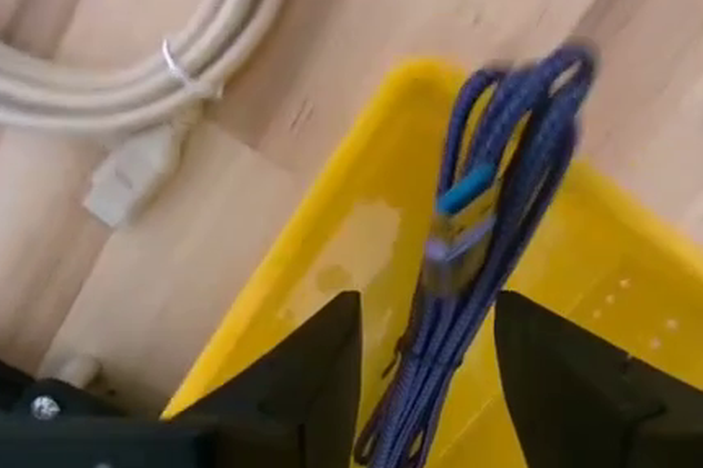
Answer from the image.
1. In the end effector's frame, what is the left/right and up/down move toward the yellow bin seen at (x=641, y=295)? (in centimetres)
Right 7.1 centimeters, then down 2.2 centimeters.
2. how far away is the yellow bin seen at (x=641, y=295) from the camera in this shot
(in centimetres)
16.6 centimeters.
